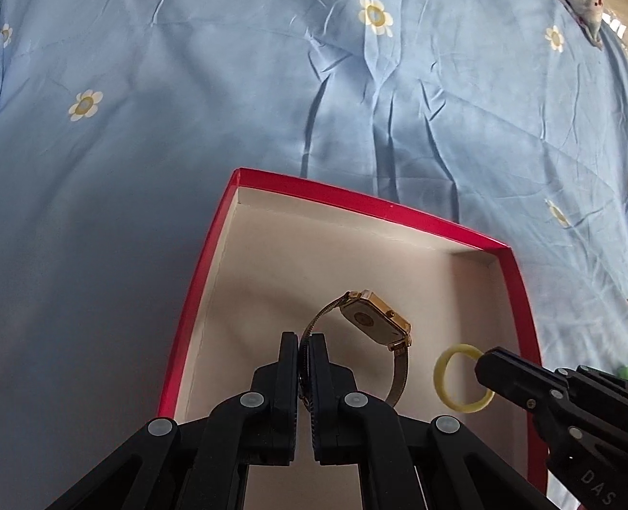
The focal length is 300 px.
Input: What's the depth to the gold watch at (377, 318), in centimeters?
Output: 13.4 cm
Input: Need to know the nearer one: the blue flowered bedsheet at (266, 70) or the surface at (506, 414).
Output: The surface at (506, 414)
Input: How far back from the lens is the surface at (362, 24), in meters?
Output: 0.232 m
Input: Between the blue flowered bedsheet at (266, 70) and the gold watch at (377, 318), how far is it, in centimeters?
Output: 25.5 cm
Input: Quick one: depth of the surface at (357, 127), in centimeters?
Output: 27.4 cm
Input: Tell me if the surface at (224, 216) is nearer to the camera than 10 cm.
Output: No
